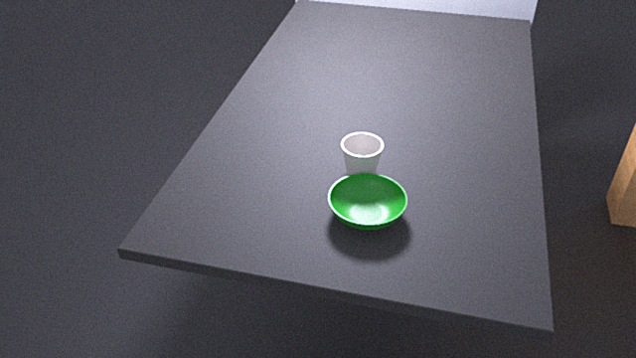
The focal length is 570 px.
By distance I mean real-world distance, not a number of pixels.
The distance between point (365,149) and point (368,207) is 16 cm.
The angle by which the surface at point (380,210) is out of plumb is 89 deg.
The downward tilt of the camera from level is 39 deg.
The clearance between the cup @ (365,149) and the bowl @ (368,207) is 2 cm.
